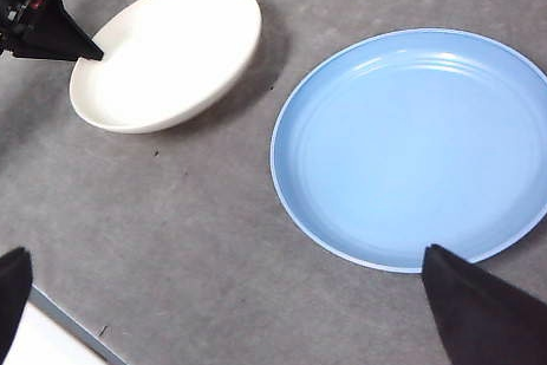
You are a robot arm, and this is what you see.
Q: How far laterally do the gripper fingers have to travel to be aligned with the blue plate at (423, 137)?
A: right by 5.7 in
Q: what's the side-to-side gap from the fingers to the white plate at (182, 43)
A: left by 1.8 in
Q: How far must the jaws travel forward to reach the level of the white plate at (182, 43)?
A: about 17.0 in
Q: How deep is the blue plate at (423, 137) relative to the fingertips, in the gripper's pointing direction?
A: about 10.3 in
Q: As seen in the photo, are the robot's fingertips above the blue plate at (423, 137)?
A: no
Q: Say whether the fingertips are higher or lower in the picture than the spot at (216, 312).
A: higher
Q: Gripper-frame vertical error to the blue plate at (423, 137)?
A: down by 2.8 in
